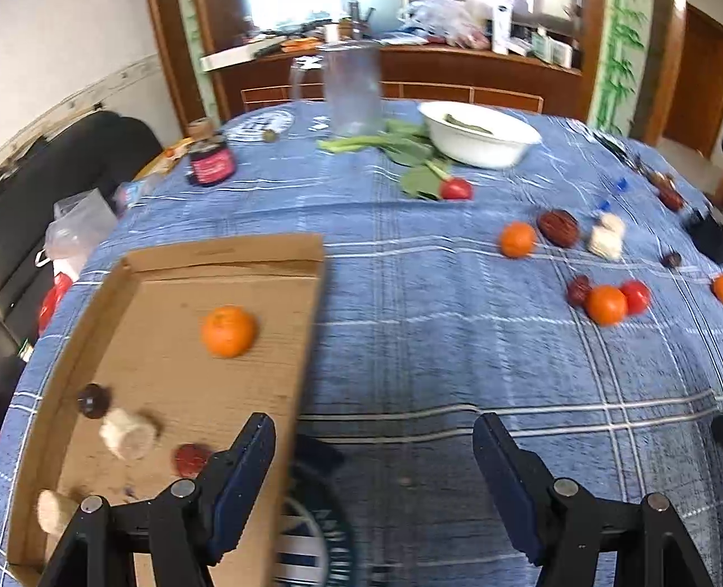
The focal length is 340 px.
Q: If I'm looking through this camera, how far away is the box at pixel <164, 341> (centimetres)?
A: From the viewpoint of this photo, the box at pixel <164, 341> is 23.9 cm away.
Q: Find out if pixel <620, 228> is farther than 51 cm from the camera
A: No
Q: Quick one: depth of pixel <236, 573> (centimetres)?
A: Seen from the camera, pixel <236, 573> lies at a depth of 12.7 cm.
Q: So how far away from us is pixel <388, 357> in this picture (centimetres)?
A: By my estimate, pixel <388, 357> is 21.7 cm from the camera.
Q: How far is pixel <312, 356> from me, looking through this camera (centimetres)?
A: Pixel <312, 356> sits 22.3 cm from the camera.
